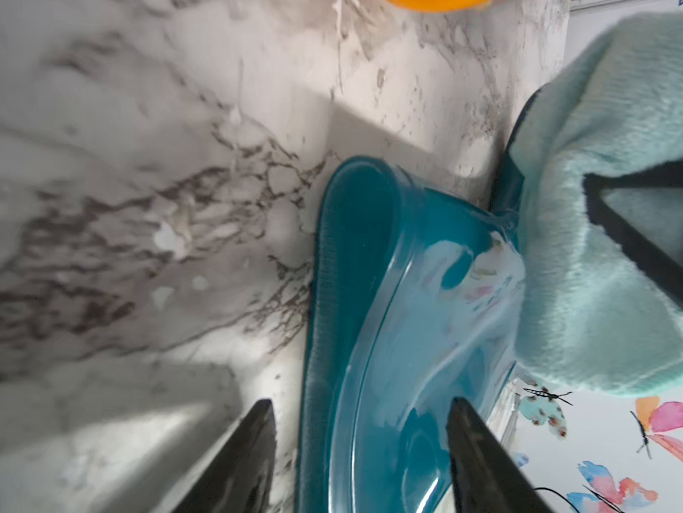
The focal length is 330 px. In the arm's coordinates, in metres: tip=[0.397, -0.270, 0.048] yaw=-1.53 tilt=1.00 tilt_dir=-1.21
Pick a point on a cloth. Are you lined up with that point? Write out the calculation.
Cloth: at (681, 78)
Going straight down, the gripper lands at: (327, 396)
Error right in the picture ≈ 0.101 m
Error up in the picture ≈ 0.092 m
Picture right, in the arm's axes = (cos(yaw), sin(yaw)) = (cos(-1.53), sin(-1.53)) = (0.041, -0.999)
Picture up, in the arm's axes = (-sin(yaw), cos(yaw)) = (0.999, 0.041)
Move = error right * picture right + error up * picture up = 0.101 * (0.041, -0.999) + 0.092 * (0.999, 0.041) = (0.096, -0.097) m
Target = tip + move = (0.397, -0.270) + (0.096, -0.097) = (0.493, -0.367) m
Length of the move = sqrt(0.096^2 + (-0.097)^2) = 0.136 m
Lined up (within 0.02 m)? 0.136 >= 0.02, so no
